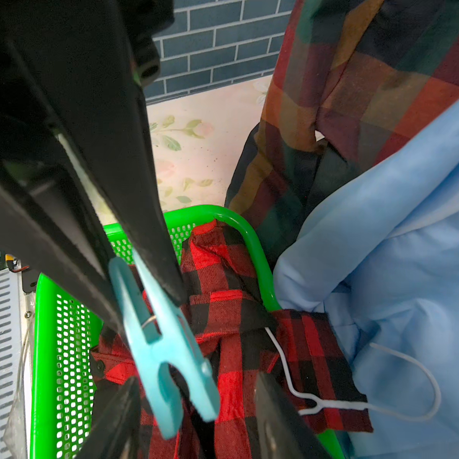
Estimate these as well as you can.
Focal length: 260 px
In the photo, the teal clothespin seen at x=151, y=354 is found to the left of the gripper.
